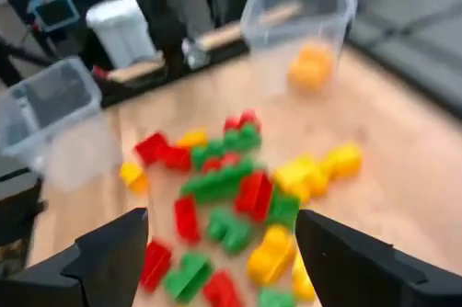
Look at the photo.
Q1. A crop window is centered on the small red block seen at (157,255). To re-center it on the green block seen at (227,229), which way should it slide, right or left?
A1. Right

Q2. Suppose the picture is mirrored left-to-right. Is the small red block seen at (157,255) then to the left or right of the green block seen at (227,229)?
A2. Right

